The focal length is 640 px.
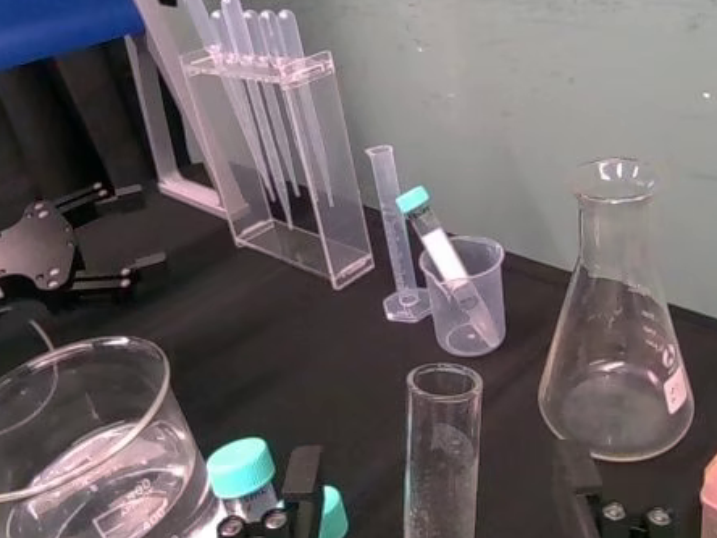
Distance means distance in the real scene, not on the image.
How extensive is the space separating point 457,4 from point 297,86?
0.42 meters

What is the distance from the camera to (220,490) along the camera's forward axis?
225 mm

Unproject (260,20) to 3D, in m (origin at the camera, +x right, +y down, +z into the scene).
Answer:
(-0.074, -0.189, 0.479)

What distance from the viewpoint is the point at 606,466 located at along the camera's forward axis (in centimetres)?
33.7

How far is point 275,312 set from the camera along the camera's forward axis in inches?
20.98

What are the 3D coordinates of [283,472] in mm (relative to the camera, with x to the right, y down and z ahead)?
(-44, 120, 383)

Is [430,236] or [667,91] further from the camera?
[667,91]

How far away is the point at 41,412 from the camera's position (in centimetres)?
30.5

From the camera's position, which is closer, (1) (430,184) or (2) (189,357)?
(2) (189,357)

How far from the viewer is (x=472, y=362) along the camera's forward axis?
0.43m

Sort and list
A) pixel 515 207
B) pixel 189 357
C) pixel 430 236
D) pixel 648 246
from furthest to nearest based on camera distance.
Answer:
pixel 515 207 → pixel 189 357 → pixel 430 236 → pixel 648 246

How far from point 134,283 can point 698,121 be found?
55.4 cm

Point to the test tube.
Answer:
(440, 483)

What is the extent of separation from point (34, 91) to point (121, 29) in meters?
0.47

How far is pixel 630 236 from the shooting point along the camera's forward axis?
288mm

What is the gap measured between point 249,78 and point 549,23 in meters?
0.38

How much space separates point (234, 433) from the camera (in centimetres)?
42.0

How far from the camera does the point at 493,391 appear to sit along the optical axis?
0.40 meters
